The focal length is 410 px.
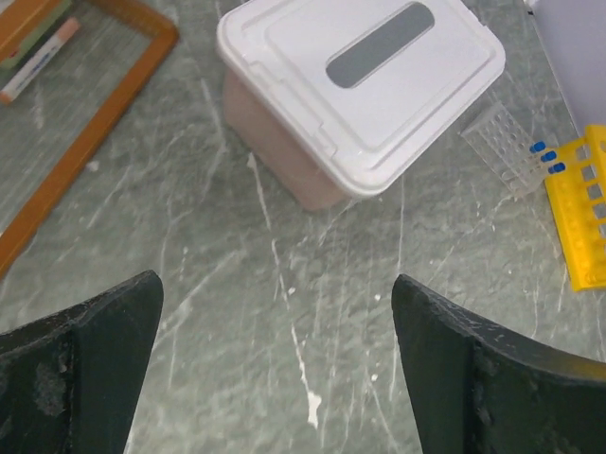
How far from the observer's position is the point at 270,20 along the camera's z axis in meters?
0.374

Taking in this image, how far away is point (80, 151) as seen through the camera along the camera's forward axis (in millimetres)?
413

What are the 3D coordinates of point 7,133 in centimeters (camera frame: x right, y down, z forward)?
(-30.8, -9.7, 41.3)

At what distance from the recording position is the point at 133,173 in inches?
17.67

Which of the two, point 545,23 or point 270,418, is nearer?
point 270,418

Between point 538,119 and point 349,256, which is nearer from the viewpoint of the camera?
point 349,256

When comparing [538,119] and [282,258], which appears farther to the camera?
[538,119]

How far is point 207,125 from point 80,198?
16.7 centimetres

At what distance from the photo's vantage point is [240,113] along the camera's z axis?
442 mm

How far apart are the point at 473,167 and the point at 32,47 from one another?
0.589 m

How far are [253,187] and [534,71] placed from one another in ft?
1.902

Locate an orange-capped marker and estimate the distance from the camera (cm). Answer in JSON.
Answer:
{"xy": [39, 59], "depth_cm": 41.9}

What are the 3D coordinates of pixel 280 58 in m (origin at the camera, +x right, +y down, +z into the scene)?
(-0.020, -0.151, 0.366)

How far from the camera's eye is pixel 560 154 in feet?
2.160

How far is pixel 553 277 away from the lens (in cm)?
61.9

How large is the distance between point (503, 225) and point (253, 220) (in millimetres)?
379

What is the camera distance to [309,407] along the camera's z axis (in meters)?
0.447

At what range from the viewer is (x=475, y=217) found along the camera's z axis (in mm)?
598
